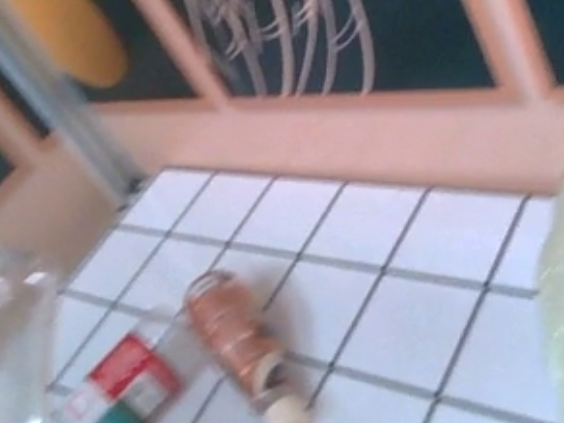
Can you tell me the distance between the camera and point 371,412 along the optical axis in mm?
589

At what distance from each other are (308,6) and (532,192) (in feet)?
0.827

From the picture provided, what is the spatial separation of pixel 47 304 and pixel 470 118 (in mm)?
365

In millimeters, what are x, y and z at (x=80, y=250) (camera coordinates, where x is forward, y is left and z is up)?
(1018, 263, -48)

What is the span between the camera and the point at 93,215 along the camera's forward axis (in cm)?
102.9

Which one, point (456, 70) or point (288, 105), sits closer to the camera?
point (456, 70)

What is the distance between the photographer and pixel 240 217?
0.838 metres

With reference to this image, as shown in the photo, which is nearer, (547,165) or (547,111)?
(547,111)

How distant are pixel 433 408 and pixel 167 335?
0.874 ft

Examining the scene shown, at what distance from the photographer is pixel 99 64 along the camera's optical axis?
0.882 meters

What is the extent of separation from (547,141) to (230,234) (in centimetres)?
35.4

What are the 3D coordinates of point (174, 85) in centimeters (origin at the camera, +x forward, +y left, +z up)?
(83.3, 11.7, 13.9)

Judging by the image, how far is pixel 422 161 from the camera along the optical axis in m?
0.713

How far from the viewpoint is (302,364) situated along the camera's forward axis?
65.5 cm

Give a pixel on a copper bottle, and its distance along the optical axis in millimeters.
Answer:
(236,344), 631 millimeters

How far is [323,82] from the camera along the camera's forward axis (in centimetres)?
69.9

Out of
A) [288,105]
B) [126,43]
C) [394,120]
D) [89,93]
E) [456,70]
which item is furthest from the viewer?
[89,93]

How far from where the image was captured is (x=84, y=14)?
816 mm
